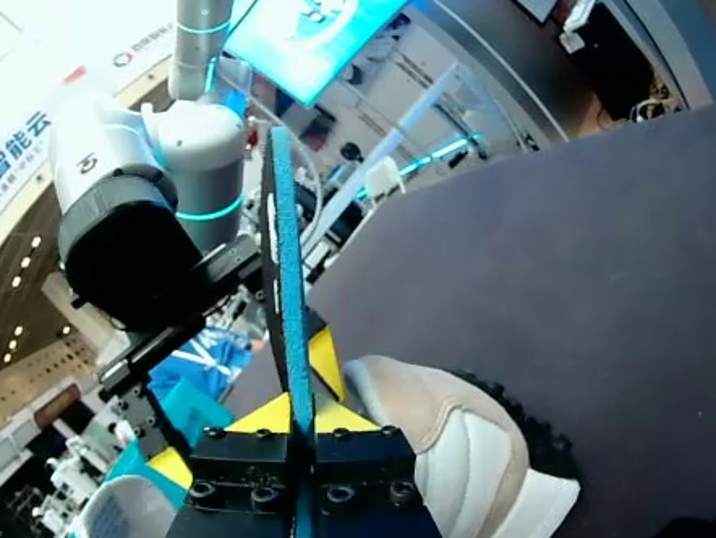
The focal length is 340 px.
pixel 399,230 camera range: 66 centimeters
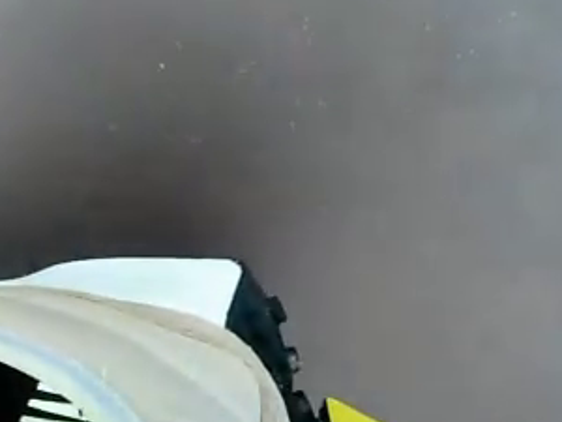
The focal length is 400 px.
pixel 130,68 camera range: 18 centimeters
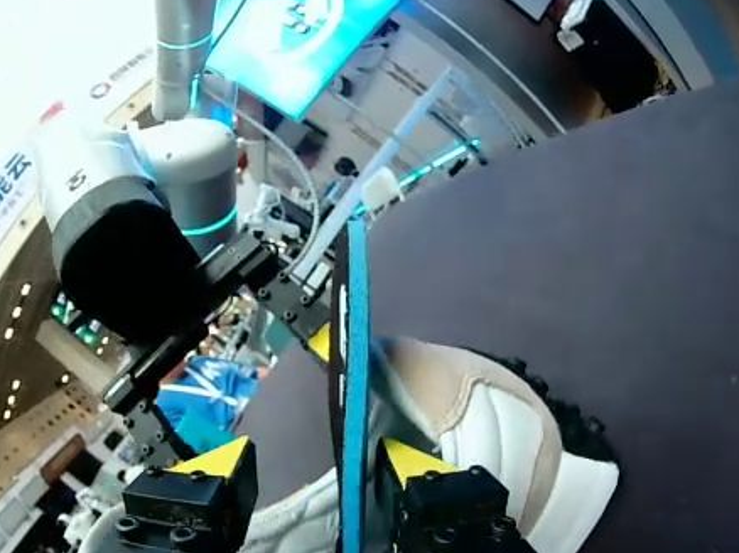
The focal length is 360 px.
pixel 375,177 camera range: 175 centimeters
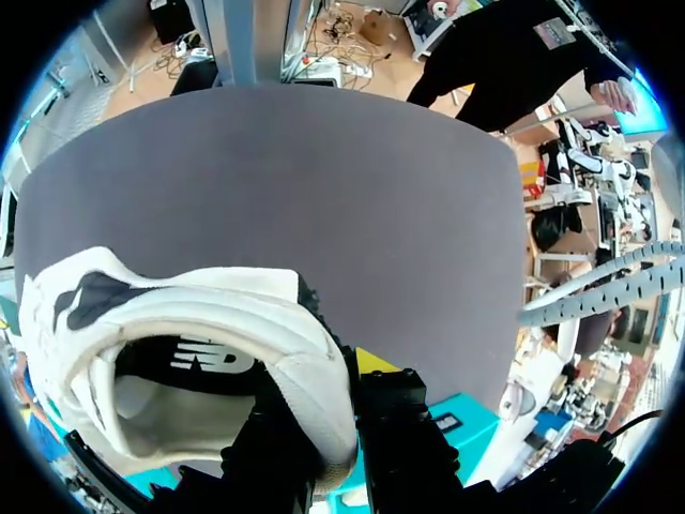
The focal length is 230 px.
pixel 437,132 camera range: 38 centimeters
